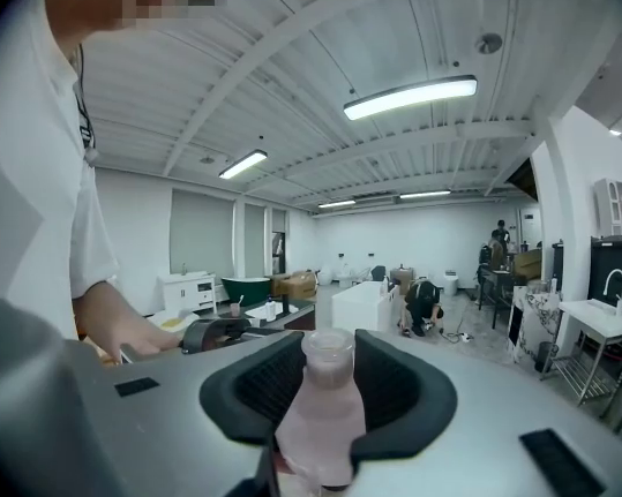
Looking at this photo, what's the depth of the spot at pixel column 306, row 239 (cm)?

611.8

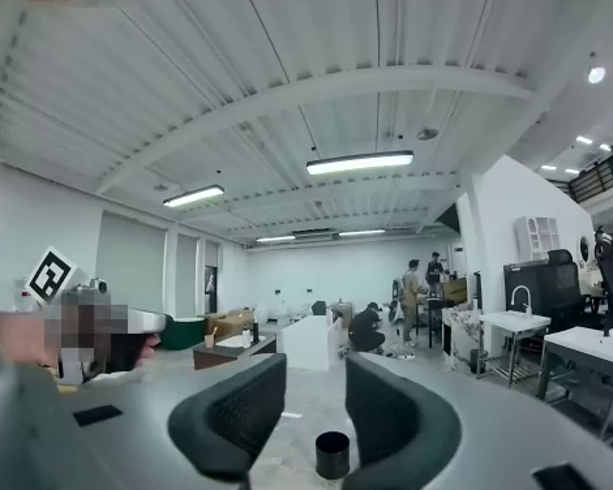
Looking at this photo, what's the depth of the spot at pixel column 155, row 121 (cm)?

162.9

